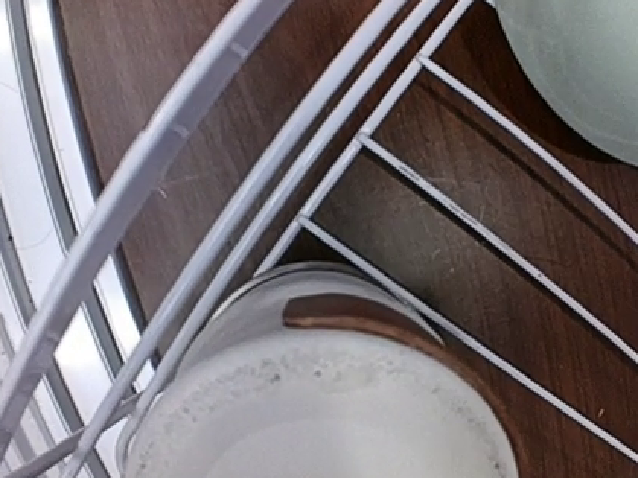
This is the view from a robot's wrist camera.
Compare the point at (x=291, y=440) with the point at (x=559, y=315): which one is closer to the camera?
the point at (x=291, y=440)
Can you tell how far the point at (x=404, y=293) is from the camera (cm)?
about 15.6 cm
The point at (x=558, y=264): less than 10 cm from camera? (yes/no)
no
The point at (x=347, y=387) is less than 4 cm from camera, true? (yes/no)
no
